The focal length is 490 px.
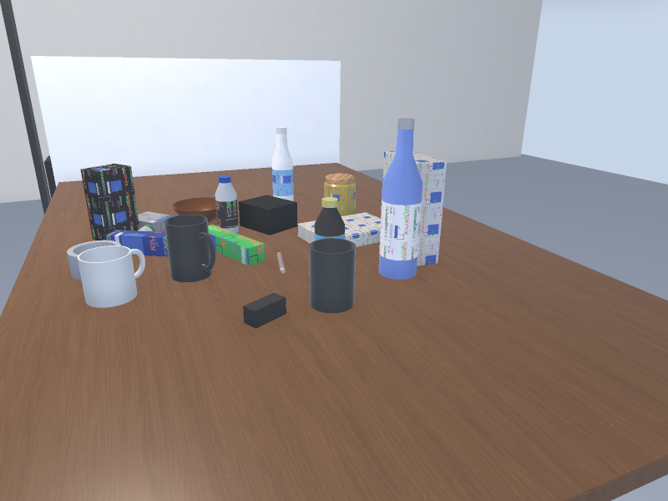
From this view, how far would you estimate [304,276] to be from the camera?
37.75 inches

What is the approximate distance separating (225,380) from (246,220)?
65.5 cm

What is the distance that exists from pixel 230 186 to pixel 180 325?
48.6 centimetres

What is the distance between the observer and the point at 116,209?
3.689ft

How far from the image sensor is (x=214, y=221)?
1.299m

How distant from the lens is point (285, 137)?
1.362 metres

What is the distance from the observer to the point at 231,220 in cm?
119.4

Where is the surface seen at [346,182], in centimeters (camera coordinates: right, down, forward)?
(3.1, -17.5, 124.8)

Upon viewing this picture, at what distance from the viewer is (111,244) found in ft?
3.261

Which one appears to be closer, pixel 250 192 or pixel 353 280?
pixel 353 280

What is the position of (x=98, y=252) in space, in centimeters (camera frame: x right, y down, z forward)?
(-42.1, 0.4, 87.1)

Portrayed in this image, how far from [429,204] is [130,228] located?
2.323 ft

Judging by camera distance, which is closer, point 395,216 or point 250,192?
point 395,216

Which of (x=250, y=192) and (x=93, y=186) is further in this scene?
(x=250, y=192)

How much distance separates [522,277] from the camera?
3.162 feet

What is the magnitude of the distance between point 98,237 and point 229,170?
34.25 inches

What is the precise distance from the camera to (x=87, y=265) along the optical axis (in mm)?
803

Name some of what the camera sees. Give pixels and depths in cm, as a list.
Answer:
- box (268, 214): 117.7 cm
- bottle (282, 167): 137.1 cm
- block (265, 310): 77.0 cm
